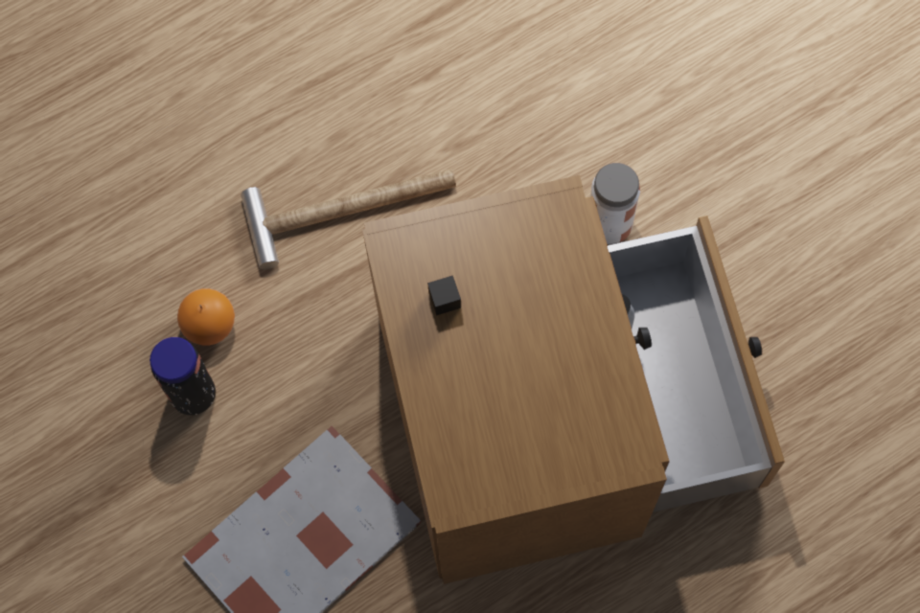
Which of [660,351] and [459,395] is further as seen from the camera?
[660,351]

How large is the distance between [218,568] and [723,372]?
680 mm

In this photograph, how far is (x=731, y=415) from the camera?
2.047 metres

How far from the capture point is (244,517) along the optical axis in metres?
2.030

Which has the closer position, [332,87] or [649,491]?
[649,491]

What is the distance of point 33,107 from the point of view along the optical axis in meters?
2.242

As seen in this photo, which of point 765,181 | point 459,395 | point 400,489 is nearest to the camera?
point 459,395

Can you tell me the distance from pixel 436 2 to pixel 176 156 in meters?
0.428

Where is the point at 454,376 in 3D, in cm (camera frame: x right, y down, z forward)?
(-0.6, 7.8, 178.4)

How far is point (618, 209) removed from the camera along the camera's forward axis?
2.047 metres

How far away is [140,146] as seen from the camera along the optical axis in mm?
2220

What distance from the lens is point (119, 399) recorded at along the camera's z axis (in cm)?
209.5

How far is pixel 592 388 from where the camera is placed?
69.95 inches

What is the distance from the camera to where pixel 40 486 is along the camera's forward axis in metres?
2.057

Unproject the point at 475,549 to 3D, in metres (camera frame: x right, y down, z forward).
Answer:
(0.018, 0.279, 1.851)

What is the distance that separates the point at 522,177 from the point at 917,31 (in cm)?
59.9

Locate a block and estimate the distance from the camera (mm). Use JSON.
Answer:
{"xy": [445, 295], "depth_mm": 1785}

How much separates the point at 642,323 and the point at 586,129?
29.7 cm
